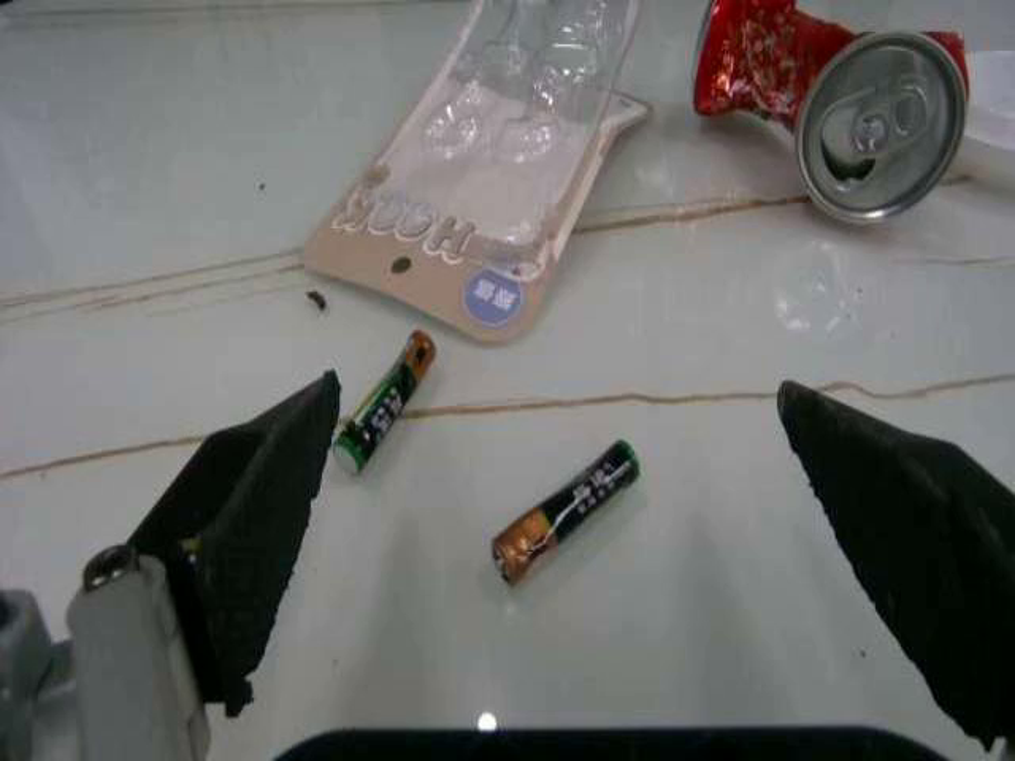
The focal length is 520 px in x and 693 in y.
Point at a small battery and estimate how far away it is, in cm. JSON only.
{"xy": [551, 522], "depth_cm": 12.3}
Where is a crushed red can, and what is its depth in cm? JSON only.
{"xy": [873, 103], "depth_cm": 19.3}
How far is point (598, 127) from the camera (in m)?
0.210
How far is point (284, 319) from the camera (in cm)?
18.1
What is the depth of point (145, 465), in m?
0.145
